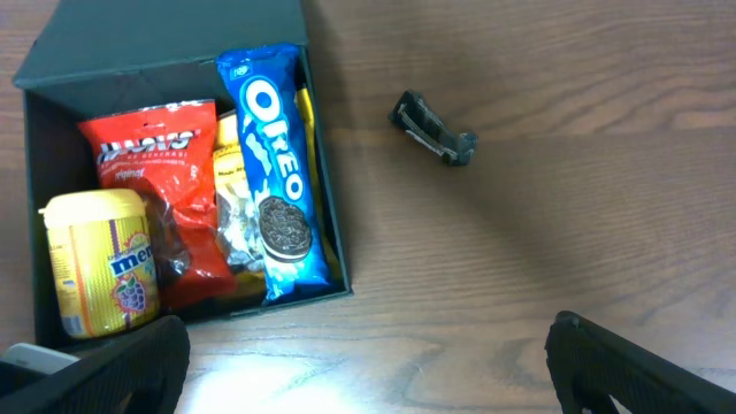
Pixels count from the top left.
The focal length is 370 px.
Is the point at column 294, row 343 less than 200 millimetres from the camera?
No

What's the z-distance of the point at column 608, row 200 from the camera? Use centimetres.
35 centimetres.

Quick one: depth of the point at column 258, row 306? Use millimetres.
Somewhere near 248 millimetres.

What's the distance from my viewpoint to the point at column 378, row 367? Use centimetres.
31 centimetres from the camera.

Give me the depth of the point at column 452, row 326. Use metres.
It's 0.32 metres away.

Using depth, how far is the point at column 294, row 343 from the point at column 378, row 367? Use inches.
It's about 3 inches.

